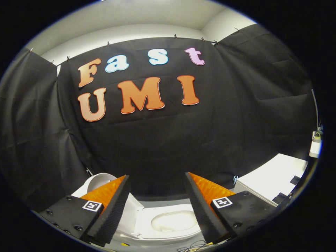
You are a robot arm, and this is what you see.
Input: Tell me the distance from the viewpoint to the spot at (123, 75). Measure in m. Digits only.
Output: 0.934
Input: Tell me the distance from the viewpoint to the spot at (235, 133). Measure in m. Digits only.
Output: 1.099
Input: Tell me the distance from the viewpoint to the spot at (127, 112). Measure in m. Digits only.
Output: 0.938
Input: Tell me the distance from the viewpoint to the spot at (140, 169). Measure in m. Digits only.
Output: 0.986
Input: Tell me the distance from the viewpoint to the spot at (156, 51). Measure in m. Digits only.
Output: 0.986
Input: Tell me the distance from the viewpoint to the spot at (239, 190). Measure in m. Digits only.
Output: 0.445
